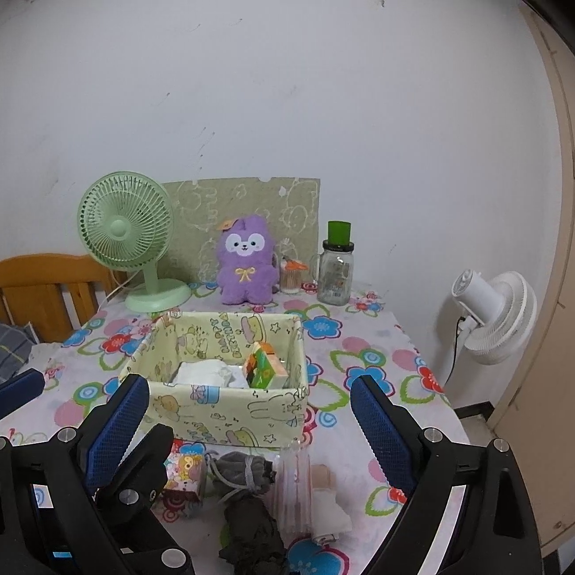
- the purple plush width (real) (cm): 12.9
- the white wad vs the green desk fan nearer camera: white wad
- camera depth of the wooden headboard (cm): 78.4
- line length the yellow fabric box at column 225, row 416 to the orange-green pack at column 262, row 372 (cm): 9.1
